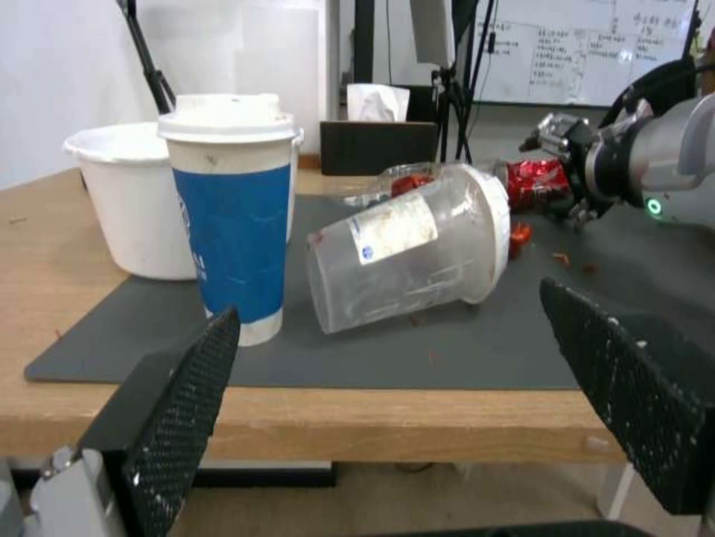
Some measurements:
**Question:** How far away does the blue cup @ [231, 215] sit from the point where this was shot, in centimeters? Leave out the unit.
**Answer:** 22.2

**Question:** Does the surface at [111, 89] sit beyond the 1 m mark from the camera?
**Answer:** No.

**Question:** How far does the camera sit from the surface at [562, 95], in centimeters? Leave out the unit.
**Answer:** 240.6

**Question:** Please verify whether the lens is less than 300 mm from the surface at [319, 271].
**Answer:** Yes.

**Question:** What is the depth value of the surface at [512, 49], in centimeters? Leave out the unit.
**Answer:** 231.3

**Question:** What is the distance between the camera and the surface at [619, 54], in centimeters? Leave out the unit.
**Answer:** 233.4

